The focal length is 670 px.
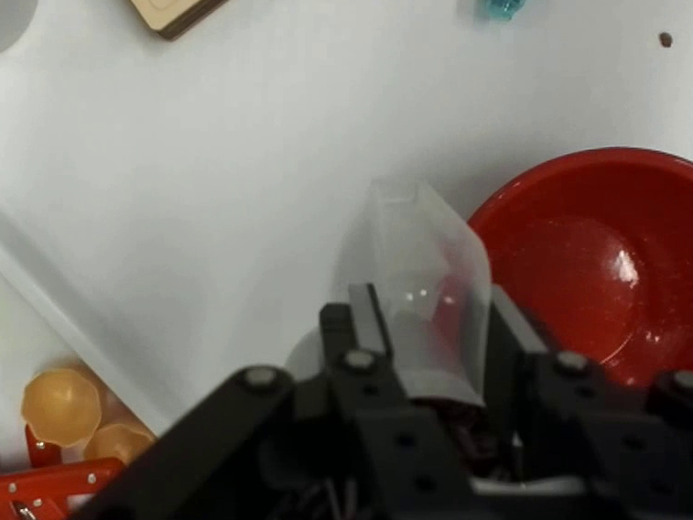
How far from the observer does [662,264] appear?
1.194 ft

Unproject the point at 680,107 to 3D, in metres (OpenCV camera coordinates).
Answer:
(0.173, -0.080, 0.365)

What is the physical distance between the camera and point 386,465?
94 millimetres

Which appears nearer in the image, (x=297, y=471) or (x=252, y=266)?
(x=297, y=471)

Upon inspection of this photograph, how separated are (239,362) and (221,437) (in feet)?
0.91

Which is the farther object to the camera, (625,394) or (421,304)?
(421,304)

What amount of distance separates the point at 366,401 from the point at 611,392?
45mm

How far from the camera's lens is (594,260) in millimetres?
370

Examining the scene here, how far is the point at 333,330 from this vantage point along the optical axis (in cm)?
14.7

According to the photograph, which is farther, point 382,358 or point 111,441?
point 111,441

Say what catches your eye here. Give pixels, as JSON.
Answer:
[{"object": "handle", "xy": [419, 238]}]

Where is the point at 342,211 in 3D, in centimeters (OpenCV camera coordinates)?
(-0.2, -2.7, 36.6)

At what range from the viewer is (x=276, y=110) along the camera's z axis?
0.36 meters

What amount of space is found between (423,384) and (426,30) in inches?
10.45

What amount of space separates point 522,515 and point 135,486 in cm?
5.3

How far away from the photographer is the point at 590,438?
0.10 meters

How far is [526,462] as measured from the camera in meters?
0.13

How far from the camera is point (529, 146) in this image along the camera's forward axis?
0.36 metres
